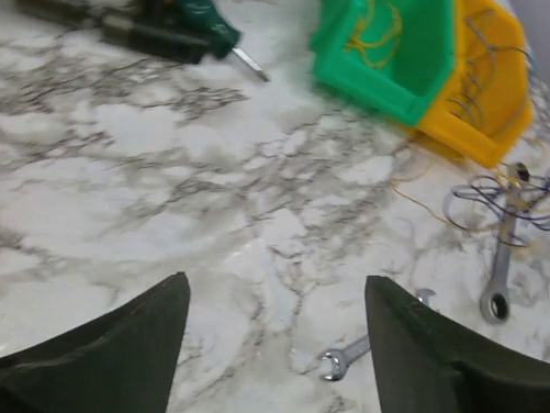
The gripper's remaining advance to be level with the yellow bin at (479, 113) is 13.8 inches.
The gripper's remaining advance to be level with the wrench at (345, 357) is 2.5 inches.
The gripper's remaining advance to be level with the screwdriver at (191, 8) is 10.3 inches.
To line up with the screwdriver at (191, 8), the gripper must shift left.
